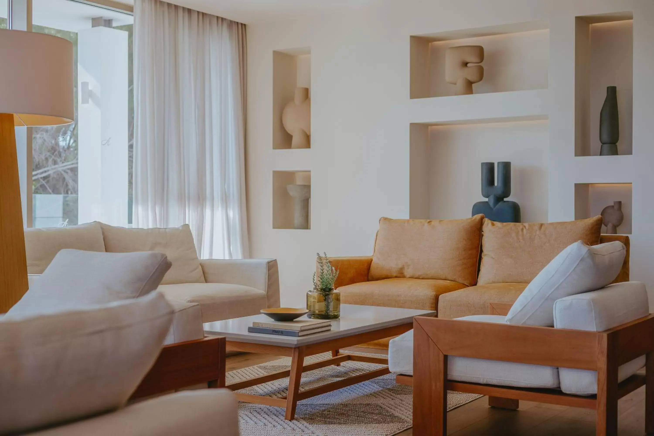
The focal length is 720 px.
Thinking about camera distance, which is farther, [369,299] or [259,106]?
[259,106]

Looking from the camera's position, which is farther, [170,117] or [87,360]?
[170,117]

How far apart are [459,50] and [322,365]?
2930 mm

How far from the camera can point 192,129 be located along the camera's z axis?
589 centimetres

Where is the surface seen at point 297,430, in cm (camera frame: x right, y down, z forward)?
(-12, 85, 286)

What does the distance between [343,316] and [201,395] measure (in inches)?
94.5

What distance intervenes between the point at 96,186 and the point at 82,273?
11.1 feet

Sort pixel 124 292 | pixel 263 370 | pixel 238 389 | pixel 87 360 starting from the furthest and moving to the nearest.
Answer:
pixel 263 370 > pixel 238 389 > pixel 124 292 > pixel 87 360

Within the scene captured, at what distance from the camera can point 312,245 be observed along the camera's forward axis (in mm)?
6047

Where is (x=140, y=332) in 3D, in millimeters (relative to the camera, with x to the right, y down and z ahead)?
(-257, 157, 983)

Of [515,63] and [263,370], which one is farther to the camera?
[515,63]

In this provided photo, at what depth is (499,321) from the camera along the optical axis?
9.20 feet

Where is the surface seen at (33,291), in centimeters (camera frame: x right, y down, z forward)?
(-90, 23, 220)

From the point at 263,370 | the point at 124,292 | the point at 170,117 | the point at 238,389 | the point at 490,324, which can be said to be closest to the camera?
the point at 124,292

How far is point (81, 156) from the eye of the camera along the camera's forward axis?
5.26 meters

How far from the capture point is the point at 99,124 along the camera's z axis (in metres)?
5.36

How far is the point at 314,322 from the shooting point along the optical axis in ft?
9.96

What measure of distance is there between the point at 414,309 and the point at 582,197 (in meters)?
1.72

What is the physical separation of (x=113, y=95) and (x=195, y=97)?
2.35 feet

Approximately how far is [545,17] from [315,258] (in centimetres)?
259

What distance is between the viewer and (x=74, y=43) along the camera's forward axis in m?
5.27

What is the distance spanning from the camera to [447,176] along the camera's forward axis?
580cm

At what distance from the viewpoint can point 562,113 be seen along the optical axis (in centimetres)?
496
